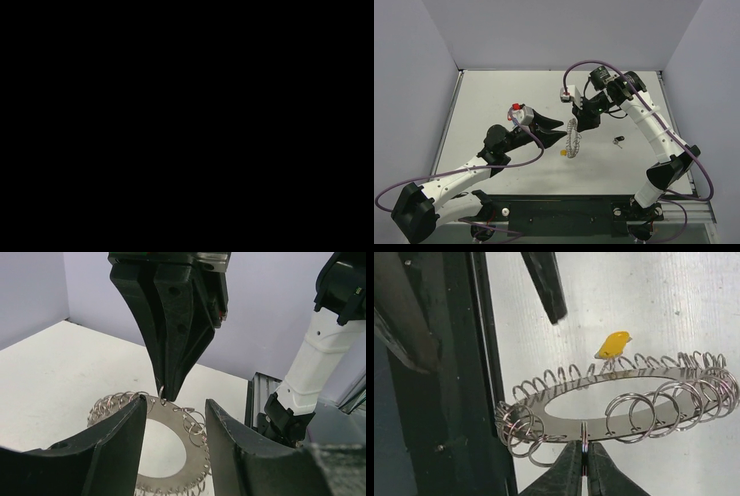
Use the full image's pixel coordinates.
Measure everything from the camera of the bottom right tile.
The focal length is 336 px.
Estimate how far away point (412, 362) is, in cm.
9.8
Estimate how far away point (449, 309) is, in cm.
42.3
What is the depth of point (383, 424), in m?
0.468
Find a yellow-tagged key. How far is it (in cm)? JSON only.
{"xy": [613, 345], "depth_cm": 39.6}
